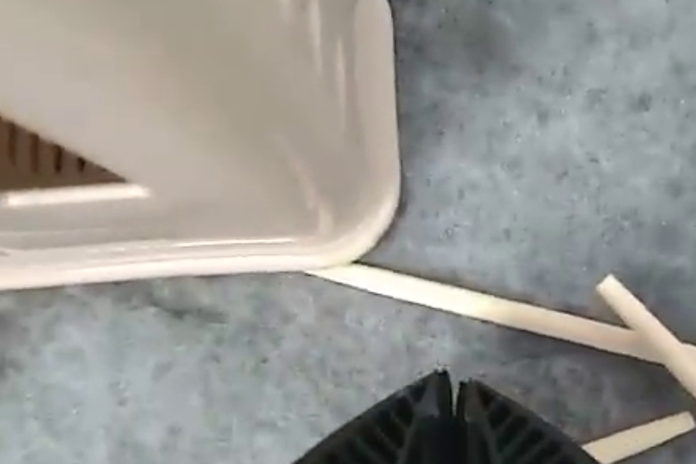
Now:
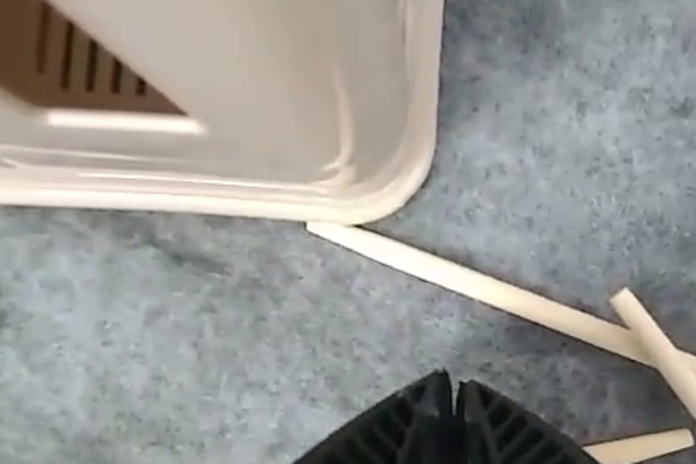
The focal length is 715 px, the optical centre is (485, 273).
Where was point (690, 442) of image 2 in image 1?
[692, 425]
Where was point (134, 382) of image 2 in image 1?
[152, 437]
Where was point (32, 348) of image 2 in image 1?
[53, 417]
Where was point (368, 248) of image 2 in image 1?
[358, 280]
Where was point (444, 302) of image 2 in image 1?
[435, 321]
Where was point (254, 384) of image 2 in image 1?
[264, 423]
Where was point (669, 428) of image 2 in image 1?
[670, 413]
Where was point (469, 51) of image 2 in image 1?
[427, 79]
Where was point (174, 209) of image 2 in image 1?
[169, 268]
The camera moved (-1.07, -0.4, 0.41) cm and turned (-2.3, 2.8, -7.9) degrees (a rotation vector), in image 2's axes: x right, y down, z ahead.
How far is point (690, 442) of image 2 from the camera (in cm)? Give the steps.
In image 1: (692, 425)
Lens distortion: small
With the camera's turn undone = (692, 425) rotated by (2.3, -2.8, 7.9) degrees = (633, 418)
Parallax in x = 633 − 690 = -57 px
Pixels from centre = 633 − 485 = 148 px
Depth = (focal length × move right − pixels from centre × move ahead) / parallax = (715 × (-1.07) − 148 × 0.41) / (-57) = (-765.05 − 60.68) / (-57) = -825.73 / (-57) = 14.5 cm
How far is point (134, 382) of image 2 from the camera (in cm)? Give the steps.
In image 1: (152, 437)
Lens distortion: small
With the camera's turn undone = (152, 437) rotated by (2.3, -2.8, 7.9) degrees = (93, 360)
Parallax in x = 93 − 134 = -41 px
Pixels from centre = 93 − 485 = -392 px
Depth = (focal length × move right − pixels from centre × move ahead) / parallax = (715 × (-1.07) − (-392) × 0.41) / (-41) = (-765.05 − (-160.72)) / (-41) = -604.33 / (-41) = 14.7 cm
